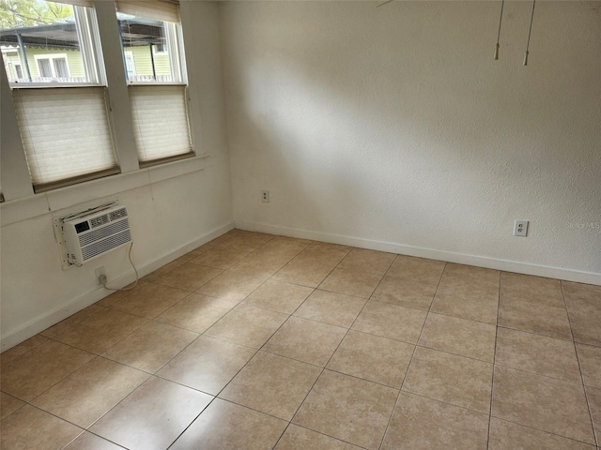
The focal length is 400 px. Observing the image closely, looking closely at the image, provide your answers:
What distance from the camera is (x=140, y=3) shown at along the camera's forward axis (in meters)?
2.84

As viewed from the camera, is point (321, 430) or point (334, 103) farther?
point (334, 103)

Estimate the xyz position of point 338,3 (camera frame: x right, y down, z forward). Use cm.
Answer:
(30, -174, 312)

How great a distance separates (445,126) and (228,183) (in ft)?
7.01

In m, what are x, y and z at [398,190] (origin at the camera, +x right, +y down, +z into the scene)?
(0.83, -0.29, 3.36)

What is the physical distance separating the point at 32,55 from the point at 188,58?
4.28 feet

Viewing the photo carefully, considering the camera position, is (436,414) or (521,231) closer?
(436,414)

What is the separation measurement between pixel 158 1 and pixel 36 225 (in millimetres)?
1868

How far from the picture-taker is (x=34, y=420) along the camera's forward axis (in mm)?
1807

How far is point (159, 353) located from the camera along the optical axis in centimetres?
224

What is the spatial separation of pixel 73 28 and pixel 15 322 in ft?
5.95

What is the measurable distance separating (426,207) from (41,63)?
9.32 ft

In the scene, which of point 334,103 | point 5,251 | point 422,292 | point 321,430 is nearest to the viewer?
point 321,430

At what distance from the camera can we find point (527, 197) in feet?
9.65

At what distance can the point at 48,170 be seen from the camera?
7.86ft

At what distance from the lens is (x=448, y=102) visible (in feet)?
9.79

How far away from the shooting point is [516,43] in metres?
2.69

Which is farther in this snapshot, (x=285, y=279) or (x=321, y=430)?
(x=285, y=279)

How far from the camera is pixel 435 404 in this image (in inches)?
72.6

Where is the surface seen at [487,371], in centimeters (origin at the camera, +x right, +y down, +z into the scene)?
(96, 76, 205)

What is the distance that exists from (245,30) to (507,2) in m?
2.08

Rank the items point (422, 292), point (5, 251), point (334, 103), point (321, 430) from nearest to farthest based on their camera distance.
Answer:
point (321, 430) < point (5, 251) < point (422, 292) < point (334, 103)

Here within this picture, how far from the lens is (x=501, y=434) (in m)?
1.68
